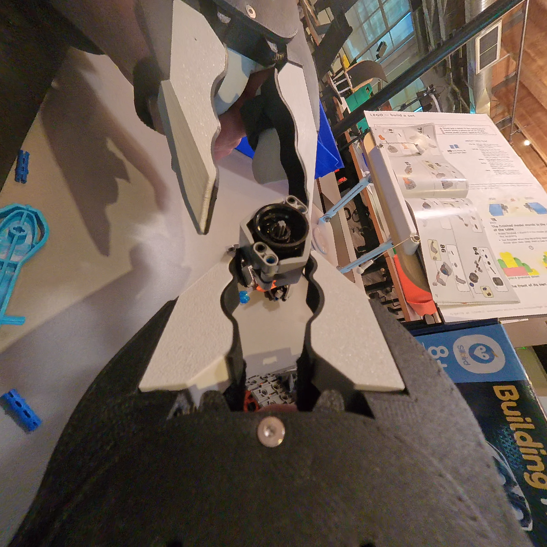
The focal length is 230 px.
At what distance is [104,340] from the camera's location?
0.16 metres

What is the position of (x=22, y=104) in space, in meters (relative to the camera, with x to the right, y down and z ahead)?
(-0.172, -0.116, 0.157)

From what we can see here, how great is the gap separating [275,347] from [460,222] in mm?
343

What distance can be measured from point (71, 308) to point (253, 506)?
0.571 ft

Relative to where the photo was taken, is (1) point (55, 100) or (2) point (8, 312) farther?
(1) point (55, 100)

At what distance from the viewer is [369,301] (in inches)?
3.63

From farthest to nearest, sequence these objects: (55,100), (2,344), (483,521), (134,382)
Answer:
(55,100)
(2,344)
(134,382)
(483,521)

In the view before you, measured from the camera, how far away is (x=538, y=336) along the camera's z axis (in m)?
4.52

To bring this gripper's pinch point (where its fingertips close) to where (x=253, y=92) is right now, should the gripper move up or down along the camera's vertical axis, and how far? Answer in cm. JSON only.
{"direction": "up", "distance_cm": 10.9}

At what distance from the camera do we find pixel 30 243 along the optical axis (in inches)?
5.69

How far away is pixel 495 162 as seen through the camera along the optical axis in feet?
1.43

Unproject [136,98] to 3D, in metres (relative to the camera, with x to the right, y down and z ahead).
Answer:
(-0.079, -0.101, 0.132)

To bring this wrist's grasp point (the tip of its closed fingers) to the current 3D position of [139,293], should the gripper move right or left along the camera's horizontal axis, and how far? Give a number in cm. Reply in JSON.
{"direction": "left", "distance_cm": 11.1}

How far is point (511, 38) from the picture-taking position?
155.83 inches

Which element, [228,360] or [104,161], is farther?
[104,161]

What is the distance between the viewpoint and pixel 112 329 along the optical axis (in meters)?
0.17

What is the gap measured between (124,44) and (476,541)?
27.1 centimetres

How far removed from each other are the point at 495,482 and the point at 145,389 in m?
0.08

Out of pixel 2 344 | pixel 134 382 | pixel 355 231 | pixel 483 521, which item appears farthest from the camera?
pixel 355 231

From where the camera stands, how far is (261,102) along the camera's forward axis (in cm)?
14.9

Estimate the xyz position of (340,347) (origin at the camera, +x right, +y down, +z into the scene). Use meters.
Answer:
(0.021, 0.023, 0.073)

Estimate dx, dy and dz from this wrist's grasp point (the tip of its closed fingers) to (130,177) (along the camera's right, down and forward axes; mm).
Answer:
(-135, -76, 64)

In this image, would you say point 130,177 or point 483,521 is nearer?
point 483,521

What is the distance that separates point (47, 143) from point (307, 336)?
0.24 m

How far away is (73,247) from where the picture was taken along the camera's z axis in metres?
0.17

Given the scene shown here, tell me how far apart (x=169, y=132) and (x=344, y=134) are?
2.64 meters

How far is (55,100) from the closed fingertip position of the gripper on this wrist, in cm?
22.1
